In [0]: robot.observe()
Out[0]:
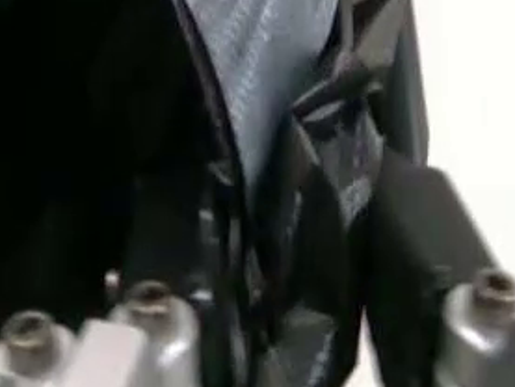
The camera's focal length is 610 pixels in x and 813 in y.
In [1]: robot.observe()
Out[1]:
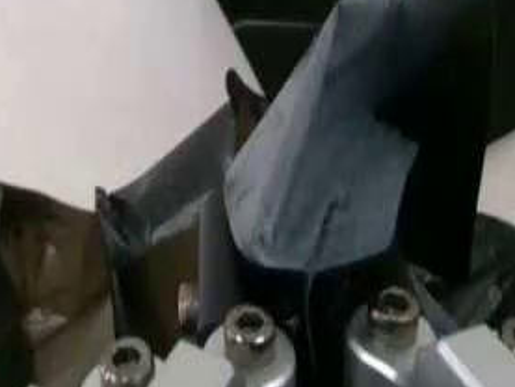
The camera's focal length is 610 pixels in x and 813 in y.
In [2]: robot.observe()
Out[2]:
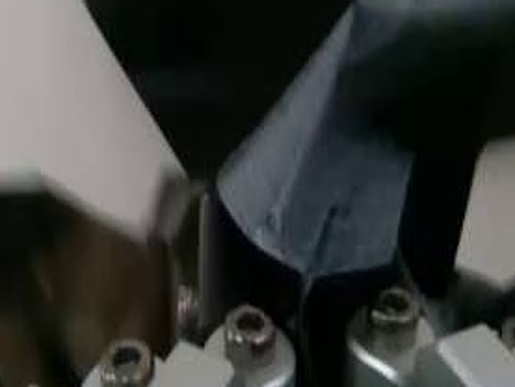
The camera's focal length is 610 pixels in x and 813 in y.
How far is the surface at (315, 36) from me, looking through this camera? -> 39.1 centimeters or so.
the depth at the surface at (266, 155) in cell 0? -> That's 11.1 centimeters.
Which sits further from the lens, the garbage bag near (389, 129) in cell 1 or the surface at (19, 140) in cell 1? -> That's the surface at (19, 140) in cell 1.
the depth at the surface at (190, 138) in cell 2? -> That's 42.5 centimeters.
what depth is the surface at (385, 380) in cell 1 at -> Approximately 8.9 centimeters.
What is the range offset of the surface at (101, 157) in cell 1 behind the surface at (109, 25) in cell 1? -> The surface at (101, 157) in cell 1 is farther by 7.5 centimeters.
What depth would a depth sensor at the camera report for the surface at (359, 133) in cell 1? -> The surface at (359, 133) in cell 1 sits about 11.0 centimeters away.
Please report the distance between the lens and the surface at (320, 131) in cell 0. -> That's 11.2 centimeters.
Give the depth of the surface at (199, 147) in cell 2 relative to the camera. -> Approximately 42.8 centimeters.
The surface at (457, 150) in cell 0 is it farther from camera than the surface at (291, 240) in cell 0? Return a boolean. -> true
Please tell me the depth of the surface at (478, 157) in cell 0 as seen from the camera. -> About 31.9 centimeters from the camera.
